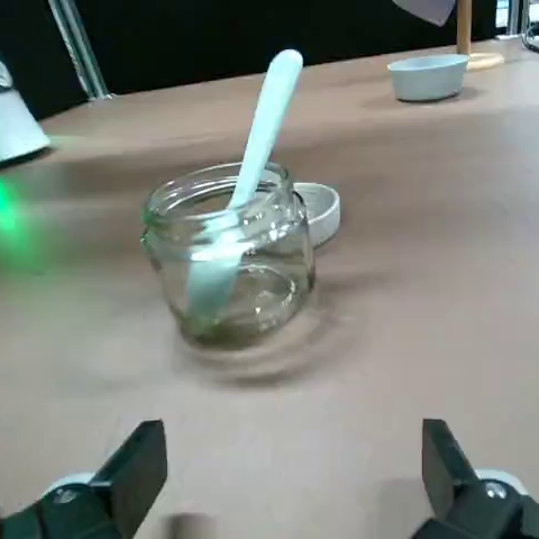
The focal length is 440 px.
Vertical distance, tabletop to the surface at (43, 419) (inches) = 0
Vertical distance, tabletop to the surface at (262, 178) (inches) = 3
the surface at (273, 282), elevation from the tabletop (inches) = 1
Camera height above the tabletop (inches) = 6
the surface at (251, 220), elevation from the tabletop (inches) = 2
